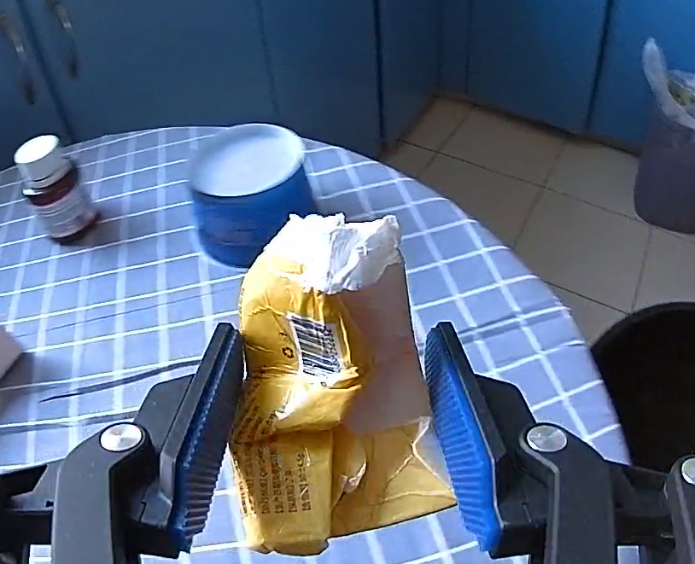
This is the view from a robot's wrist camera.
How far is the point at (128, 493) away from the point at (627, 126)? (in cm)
147.9 centimetres
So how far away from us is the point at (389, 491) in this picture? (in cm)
10.8 centimetres
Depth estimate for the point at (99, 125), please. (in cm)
59.5 centimetres
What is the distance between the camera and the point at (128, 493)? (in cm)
7.0 centimetres
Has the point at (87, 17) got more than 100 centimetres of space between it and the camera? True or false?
False
